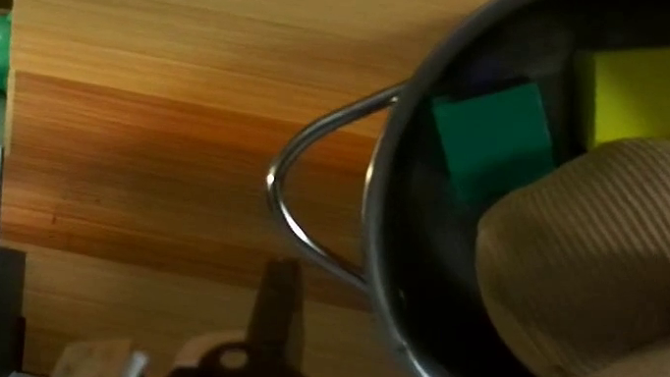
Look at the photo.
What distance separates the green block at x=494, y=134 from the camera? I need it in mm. ~195 millimeters
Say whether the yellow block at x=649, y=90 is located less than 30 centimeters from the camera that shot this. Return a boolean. true
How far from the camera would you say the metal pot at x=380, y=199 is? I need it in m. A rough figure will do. ~0.18 meters
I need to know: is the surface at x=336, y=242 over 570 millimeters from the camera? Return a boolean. false
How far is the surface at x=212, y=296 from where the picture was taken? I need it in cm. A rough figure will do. ~28 centimeters
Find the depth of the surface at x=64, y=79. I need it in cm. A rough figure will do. ~26 centimeters
